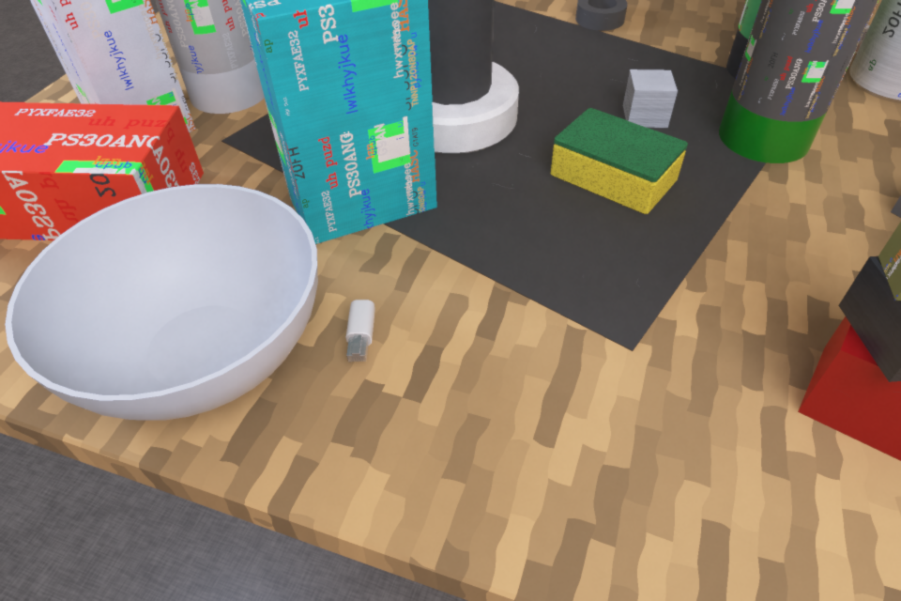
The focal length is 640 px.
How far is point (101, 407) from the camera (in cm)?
32.0
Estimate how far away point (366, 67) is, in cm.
40.4
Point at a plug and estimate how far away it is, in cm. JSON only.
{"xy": [359, 330], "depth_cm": 40.9}
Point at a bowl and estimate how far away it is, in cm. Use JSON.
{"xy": [166, 301], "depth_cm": 43.8}
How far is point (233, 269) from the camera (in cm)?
44.7
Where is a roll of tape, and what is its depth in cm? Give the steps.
Position in the image: (601, 14)
Edge pixels: (576, 15), (625, 15)
Apparent size = 625 - 576 = 49 px
True size: about 5.3 cm
Distance from the camera = focal length * true size / apparent size = 640 * 5.3 / 49 = 69.2 cm
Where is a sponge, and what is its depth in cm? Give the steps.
Position in the image: (618, 159)
Edge pixels: (554, 138), (675, 181)
Apparent size = sqrt((675 - 554)^2 + (181 - 138)^2) = 128 px
True size: about 10.0 cm
Distance from the camera = focal length * true size / apparent size = 640 * 10.0 / 128 = 50.0 cm
